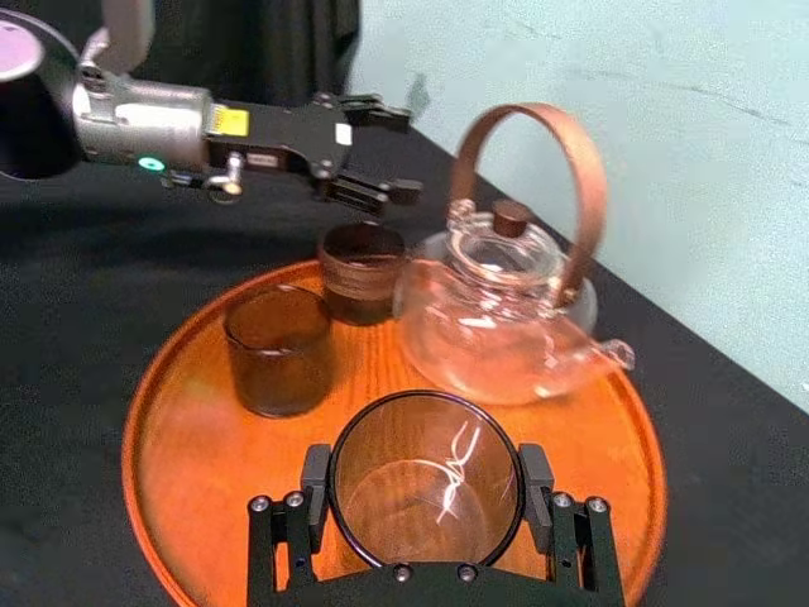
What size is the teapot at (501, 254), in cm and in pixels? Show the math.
True size ≈ 18.6 cm
Edges: (479, 119), (525, 401)
Apparent size = √((525 − 479)² + (401 − 119)²) = 286 px
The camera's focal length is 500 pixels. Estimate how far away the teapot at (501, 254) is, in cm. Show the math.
Distance from the camera = focal length × true size ÷ apparent size = 500 × 18.6 ÷ 286 = 32.5 cm
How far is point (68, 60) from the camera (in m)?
0.308
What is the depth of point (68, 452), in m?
0.289
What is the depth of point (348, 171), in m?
0.345
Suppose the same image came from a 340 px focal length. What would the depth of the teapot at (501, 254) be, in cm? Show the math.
Distance from the camera = focal length × true size ÷ apparent size = 340 × 18.6 ÷ 286 = 22.1 cm
